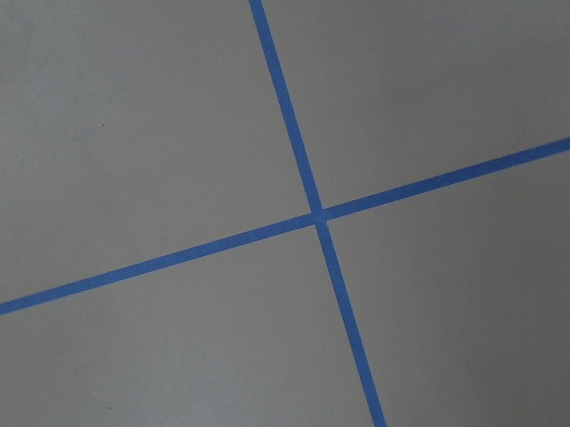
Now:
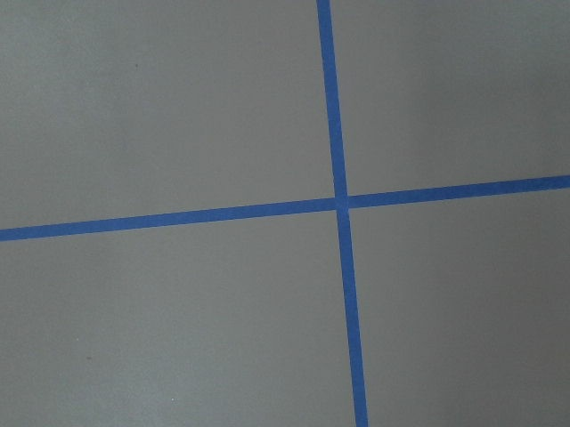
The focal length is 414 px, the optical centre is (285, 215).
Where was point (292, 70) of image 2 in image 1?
[248, 102]
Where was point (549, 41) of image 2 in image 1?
[484, 27]
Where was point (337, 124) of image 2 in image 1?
[300, 143]
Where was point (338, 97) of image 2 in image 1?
[296, 118]
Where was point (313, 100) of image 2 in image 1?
[272, 125]
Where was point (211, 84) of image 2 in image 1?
[175, 129]
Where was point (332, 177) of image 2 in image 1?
[305, 194]
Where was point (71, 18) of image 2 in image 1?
[34, 92]
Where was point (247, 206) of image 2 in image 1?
[230, 237]
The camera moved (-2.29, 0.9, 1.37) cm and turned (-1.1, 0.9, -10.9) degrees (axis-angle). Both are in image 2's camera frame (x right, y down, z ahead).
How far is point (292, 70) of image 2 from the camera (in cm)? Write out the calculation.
Same point in image 1: (248, 102)
Lens distortion: small
Without the rotation = (248, 102) rotated by (1.1, -0.9, 10.9) degrees = (264, 88)
Parallax in x = 264 - 292 = -28 px
Pixels from centre = 264 - 285 = -21 px
Depth = (focal length × move right - pixels from centre × move ahead) / parallax = (414 × (-2.29) - (-21) × 1.37) / (-28) = (-948.06 - (-28.77)) / (-28) = -919.29 / (-28) = 32.8 cm
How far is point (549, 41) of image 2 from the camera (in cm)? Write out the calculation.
Same point in image 1: (484, 27)
Lens distortion: small
Without the rotation = (484, 27) rotated by (1.1, -0.9, 10.9) degrees = (510, 60)
Parallax in x = 510 - 549 = -39 px
Pixels from centre = 510 - 285 = 225 px
Depth = (focal length × move right - pixels from centre × move ahead) / parallax = (414 × (-2.29) - 225 × 1.37) / (-39) = (-948.06 - 308.25) / (-39) = -1256.31 / (-39) = 32.2 cm
